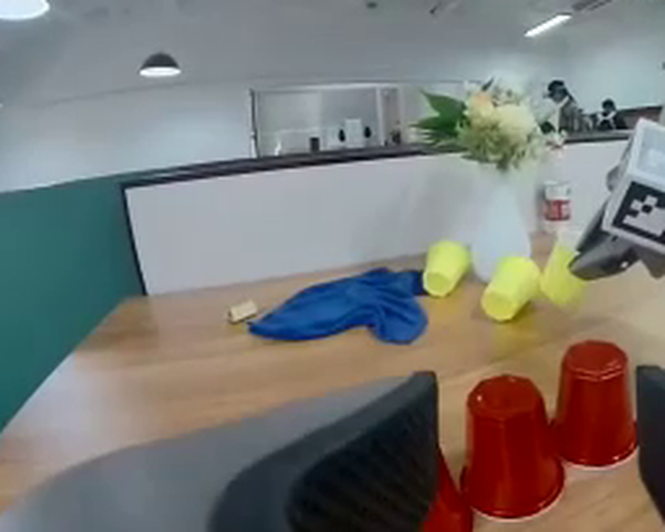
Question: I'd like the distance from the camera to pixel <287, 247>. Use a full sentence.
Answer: The camera is separated from pixel <287, 247> by 83.9 cm.

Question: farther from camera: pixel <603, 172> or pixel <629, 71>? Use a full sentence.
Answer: Looking at pixel <603, 172> and pixel <629, 71>, the one further back is pixel <629, 71>.

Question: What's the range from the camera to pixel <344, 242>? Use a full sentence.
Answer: In this image, the depth of pixel <344, 242> is roughly 84.0 cm.

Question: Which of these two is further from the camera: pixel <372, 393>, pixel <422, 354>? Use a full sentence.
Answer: Between pixel <372, 393> and pixel <422, 354>, the greater distance from the camera belongs to pixel <422, 354>.

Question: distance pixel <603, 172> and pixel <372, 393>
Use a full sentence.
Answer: In the real scene, pixel <603, 172> and pixel <372, 393> are separated by 102.2 cm, point to point.

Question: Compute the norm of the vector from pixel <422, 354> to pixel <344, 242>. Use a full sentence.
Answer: The straight-line distance between pixel <422, 354> and pixel <344, 242> is 41.5 cm.

